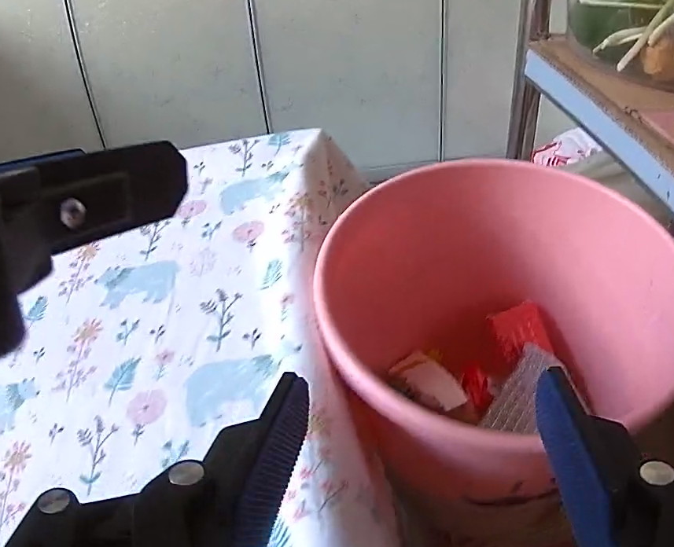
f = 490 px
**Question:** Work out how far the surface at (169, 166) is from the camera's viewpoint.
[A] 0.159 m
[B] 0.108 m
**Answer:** [B]

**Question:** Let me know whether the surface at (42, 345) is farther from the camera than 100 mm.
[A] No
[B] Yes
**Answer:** [B]

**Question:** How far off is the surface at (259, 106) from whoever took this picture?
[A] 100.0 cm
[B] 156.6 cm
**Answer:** [A]

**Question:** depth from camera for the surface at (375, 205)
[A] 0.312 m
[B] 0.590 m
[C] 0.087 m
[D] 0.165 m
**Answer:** [A]

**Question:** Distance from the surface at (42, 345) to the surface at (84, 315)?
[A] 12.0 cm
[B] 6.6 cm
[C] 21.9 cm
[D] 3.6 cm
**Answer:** [D]

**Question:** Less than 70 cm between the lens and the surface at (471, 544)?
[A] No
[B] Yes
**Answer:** [B]

